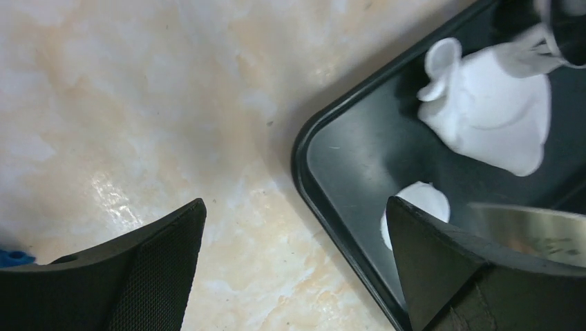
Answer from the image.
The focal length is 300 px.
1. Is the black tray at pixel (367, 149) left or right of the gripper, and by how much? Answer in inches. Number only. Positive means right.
2.0
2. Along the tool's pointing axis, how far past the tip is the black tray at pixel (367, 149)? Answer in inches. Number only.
2.8
